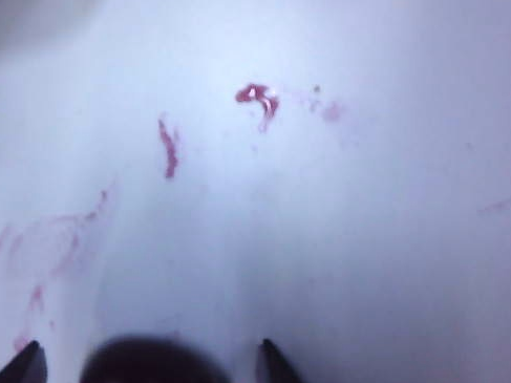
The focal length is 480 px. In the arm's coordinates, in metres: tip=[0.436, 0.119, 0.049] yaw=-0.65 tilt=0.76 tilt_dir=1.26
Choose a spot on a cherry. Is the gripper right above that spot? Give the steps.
Cherry: pixel (154, 378)
Spot straight below the gripper: (158, 340)
Gap right in the picture ≈ 0.002 m
Gap up in the picture ≈ -0.006 m
Picture right, in the arm's axes = (cos(yaw), sin(yaw)) = (cos(-0.65), sin(-0.65)) = (0.796, -0.605)
Picture up, in the arm's axes = (-sin(yaw), cos(yaw)) = (0.605, 0.796)
Move = gap right · picture right + gap up · picture up = 0.002 · (0.796, -0.605) + (-0.006) · (0.605, 0.796) = (-0.002, -0.006) m
Target = tip + move = (0.436, 0.119) + (-0.002, -0.006) = (0.434, 0.113) m
Distance to move = √((-0.002)² + (-0.006)²) = 0.006 m
Lined up (within 0.02 m)? 0.006 < 0.02, so yes
